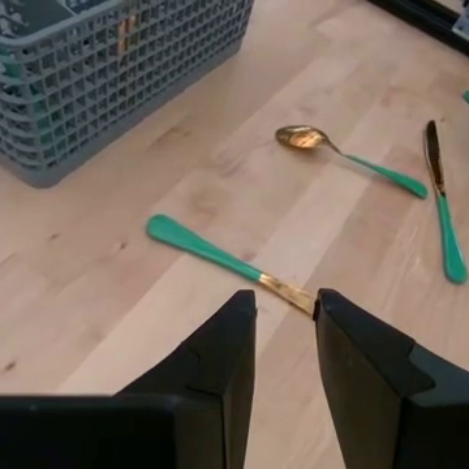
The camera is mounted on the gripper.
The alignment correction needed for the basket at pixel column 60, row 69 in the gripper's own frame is 13.4 centimeters to the left and 6.5 centimeters up.
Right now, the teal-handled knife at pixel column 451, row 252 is 33.6 centimeters from the gripper tips.
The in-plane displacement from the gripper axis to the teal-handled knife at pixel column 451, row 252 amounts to 17.7 centimeters to the right and 9.1 centimeters down.
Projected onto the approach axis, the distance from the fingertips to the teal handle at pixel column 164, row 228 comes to 22.2 centimeters.
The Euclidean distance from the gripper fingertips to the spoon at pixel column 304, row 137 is 34.3 centimeters.
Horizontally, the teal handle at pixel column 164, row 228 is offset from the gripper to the left.
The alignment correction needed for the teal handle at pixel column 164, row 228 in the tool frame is 7.9 centimeters to the left and 5.2 centimeters down.
